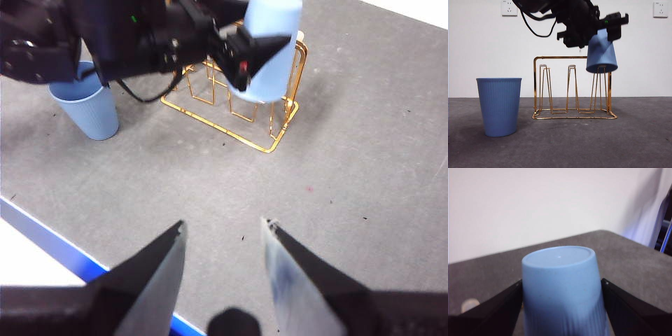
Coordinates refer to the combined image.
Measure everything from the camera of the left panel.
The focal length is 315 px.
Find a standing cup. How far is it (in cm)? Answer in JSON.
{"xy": [89, 105], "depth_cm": 44.3}
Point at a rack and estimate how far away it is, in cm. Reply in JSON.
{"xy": [270, 149], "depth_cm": 52.1}
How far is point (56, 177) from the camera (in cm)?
48.2
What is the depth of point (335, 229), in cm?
45.6
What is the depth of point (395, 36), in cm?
67.0
